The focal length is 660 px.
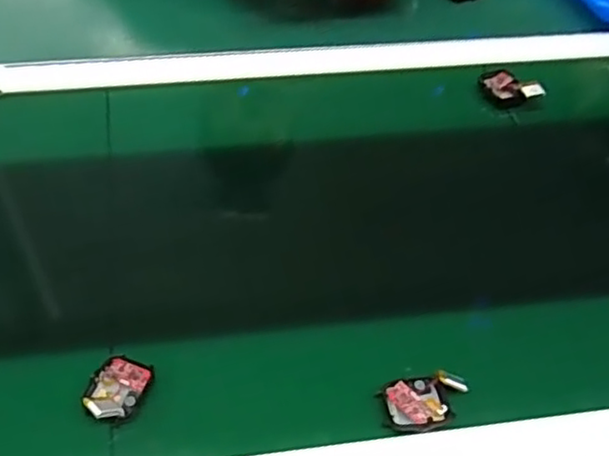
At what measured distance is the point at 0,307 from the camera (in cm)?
83.3

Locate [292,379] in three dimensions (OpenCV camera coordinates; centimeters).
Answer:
(-0.9, 11.8, 49.1)

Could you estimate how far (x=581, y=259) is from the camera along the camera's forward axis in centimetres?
181.0

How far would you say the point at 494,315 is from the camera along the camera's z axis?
0.58 meters

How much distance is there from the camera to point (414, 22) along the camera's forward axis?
84.6cm

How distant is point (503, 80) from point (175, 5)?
1.273 feet

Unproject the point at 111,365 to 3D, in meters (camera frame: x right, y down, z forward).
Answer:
(-0.132, 0.095, 0.437)

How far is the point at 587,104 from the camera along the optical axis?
1275 mm

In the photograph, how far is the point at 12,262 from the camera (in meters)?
0.81

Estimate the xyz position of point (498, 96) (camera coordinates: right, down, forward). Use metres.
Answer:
(0.189, -0.124, 0.675)

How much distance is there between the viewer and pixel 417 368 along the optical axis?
55.6 centimetres

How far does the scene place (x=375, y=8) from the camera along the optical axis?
32.63 inches

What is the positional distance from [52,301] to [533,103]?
645 mm

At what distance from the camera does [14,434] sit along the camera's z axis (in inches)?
16.78
